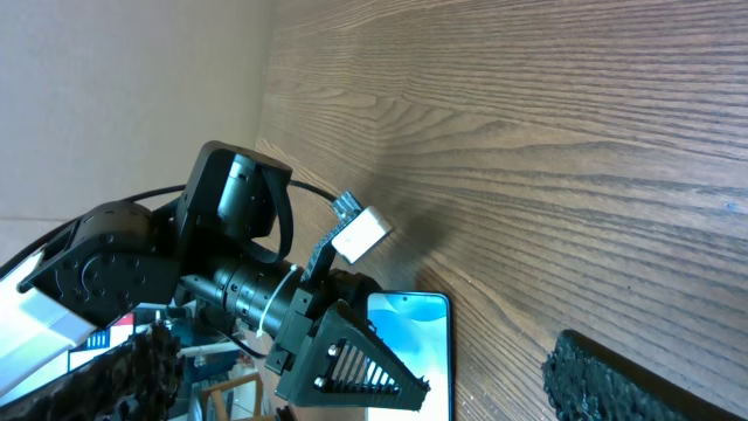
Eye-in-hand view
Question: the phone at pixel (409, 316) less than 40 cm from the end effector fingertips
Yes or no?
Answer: Yes

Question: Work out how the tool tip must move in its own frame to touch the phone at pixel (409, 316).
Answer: Right by 3.1 cm / down by 14.3 cm / forward by 18.1 cm

